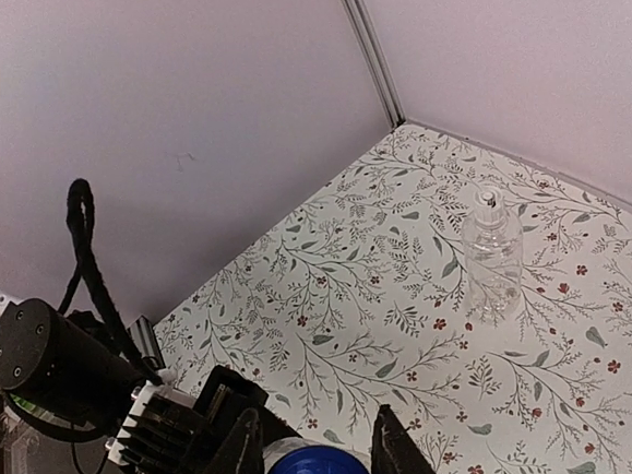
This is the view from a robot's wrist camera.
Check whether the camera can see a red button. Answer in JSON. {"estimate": false}
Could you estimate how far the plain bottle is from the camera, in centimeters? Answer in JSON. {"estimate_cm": 36.2}
